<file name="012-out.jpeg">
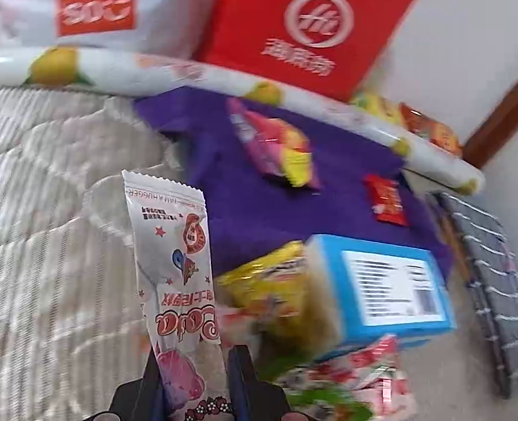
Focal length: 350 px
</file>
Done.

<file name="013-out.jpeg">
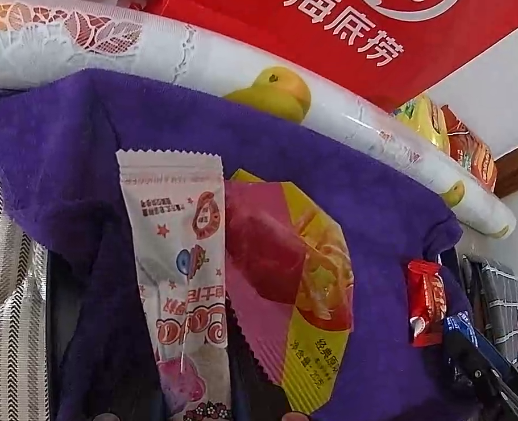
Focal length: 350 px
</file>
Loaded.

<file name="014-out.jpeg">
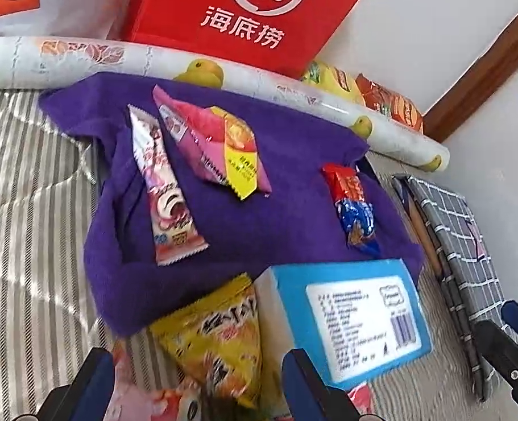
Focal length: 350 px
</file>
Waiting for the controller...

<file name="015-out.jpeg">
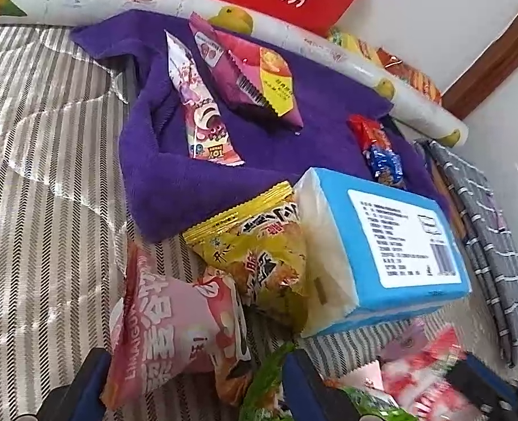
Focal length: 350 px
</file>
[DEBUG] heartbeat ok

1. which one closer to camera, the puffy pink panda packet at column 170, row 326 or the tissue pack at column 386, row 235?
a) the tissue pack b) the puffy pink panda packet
b) the puffy pink panda packet
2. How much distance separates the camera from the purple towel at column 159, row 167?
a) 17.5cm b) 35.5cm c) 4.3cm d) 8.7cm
a) 17.5cm
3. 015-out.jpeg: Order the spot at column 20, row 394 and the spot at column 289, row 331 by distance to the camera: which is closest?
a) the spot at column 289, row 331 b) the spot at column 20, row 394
b) the spot at column 20, row 394
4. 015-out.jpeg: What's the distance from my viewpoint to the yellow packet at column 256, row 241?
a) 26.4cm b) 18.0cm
b) 18.0cm
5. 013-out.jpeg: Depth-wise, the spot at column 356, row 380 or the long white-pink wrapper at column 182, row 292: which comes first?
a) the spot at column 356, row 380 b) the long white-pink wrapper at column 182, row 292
b) the long white-pink wrapper at column 182, row 292
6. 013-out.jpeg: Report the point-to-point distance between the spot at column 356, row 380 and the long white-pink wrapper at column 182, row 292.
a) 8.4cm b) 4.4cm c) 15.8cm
c) 15.8cm
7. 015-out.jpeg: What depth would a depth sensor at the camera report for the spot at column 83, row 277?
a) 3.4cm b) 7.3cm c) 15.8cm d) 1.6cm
c) 15.8cm
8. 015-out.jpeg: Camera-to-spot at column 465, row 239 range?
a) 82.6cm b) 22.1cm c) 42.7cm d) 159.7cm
c) 42.7cm
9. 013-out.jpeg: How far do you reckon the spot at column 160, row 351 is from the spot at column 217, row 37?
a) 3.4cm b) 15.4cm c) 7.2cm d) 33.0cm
b) 15.4cm
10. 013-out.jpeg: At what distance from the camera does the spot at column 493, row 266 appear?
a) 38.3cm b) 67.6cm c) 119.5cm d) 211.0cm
a) 38.3cm
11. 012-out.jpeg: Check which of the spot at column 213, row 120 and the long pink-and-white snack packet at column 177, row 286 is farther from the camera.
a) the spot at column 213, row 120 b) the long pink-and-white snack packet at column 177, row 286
a) the spot at column 213, row 120
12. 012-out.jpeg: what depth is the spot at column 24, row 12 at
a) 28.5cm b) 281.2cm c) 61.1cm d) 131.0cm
a) 28.5cm
